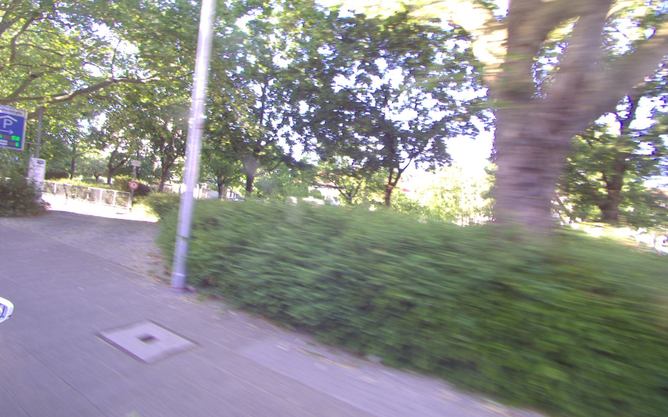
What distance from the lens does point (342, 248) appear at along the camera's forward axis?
3.65 metres

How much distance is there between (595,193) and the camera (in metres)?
12.5

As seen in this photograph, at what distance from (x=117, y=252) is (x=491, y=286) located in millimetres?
7659

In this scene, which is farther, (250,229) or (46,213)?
(46,213)

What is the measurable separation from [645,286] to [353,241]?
2601 mm

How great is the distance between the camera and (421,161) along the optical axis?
823 inches

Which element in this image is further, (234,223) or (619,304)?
(234,223)

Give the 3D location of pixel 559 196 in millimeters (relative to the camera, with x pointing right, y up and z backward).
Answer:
(2334, 209, -3572)

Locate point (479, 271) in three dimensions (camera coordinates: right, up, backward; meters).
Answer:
(1.30, -0.47, -3.10)

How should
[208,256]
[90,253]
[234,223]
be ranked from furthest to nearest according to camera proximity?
[90,253], [234,223], [208,256]

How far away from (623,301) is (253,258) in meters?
4.02

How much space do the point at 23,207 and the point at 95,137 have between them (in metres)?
22.6

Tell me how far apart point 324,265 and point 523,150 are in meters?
2.36

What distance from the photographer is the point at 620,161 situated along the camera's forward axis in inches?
481

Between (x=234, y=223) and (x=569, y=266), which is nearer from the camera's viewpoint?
(x=569, y=266)

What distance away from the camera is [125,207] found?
64.5 ft

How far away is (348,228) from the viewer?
463 centimetres

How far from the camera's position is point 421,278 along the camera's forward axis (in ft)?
11.0

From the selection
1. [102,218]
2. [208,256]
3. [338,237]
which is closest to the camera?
[338,237]

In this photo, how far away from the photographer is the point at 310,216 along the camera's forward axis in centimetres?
500

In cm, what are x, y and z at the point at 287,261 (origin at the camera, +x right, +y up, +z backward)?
(-58, -50, -415)

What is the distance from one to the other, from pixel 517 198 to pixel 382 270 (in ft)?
5.15

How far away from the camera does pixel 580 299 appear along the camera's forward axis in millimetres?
2700
